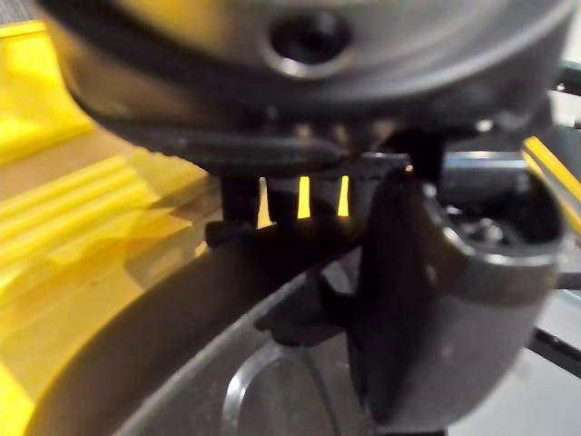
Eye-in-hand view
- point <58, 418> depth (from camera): 0.062 metres
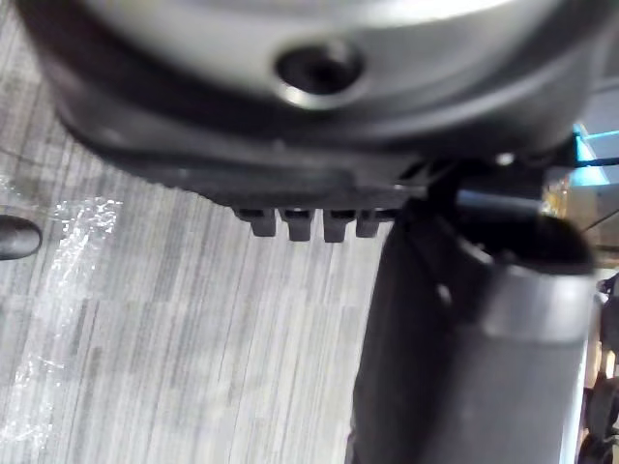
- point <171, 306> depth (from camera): 0.640 metres
